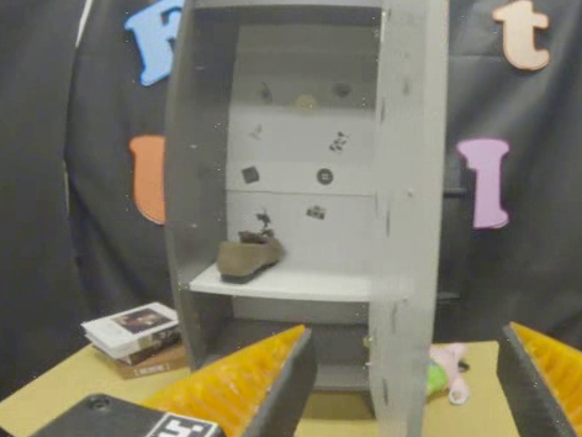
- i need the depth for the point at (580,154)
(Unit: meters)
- 0.979 m.
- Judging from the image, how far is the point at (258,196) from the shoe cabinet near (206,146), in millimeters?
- 201 mm.
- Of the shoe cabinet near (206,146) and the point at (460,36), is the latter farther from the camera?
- Yes.
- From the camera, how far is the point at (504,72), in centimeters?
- 101.1 cm.
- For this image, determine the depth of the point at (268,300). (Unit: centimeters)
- 94.4 cm.
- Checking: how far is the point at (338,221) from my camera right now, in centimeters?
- 92.4 cm.
